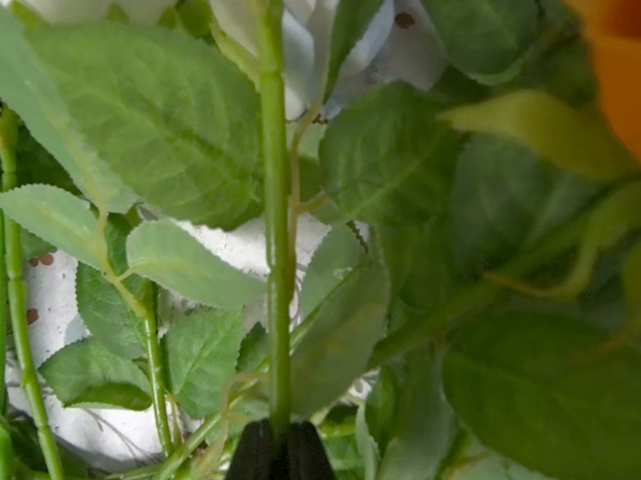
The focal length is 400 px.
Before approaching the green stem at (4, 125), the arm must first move 10.1 cm to the left and 5.0 cm up.
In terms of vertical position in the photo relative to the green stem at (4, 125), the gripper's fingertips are further down.
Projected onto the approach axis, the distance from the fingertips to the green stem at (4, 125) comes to 7.7 cm.
